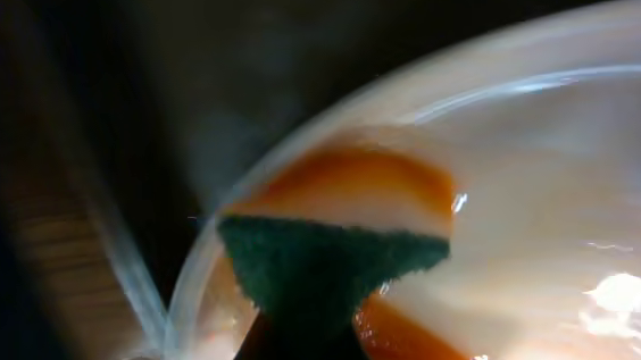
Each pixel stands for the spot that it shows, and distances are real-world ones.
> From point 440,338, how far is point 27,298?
0.141 meters
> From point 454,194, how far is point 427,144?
0.013 meters
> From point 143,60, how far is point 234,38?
0.025 meters
